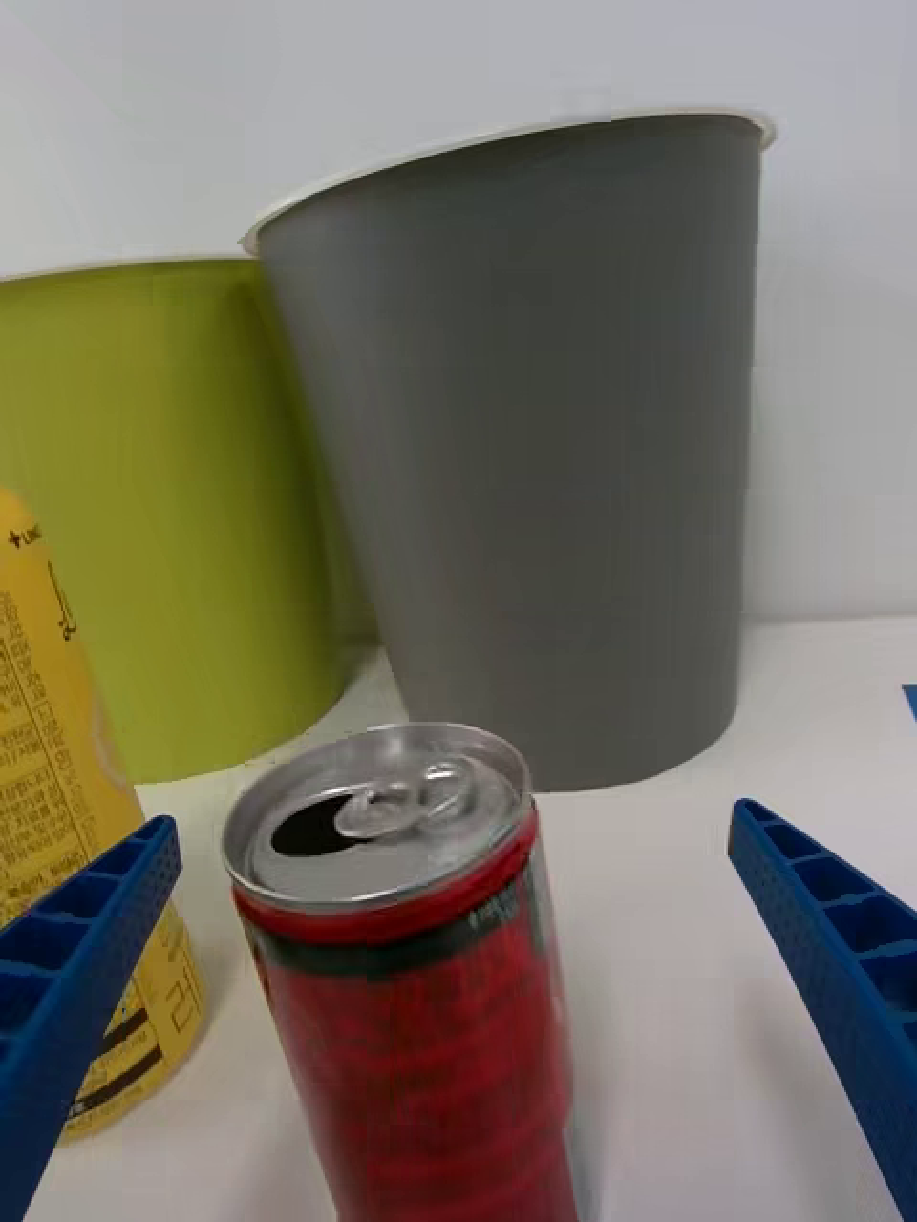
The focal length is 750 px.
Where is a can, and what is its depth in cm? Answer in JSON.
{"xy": [405, 965], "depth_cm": 10.7}
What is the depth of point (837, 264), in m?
0.360
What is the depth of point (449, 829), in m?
0.119
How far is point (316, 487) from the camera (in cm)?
39.6
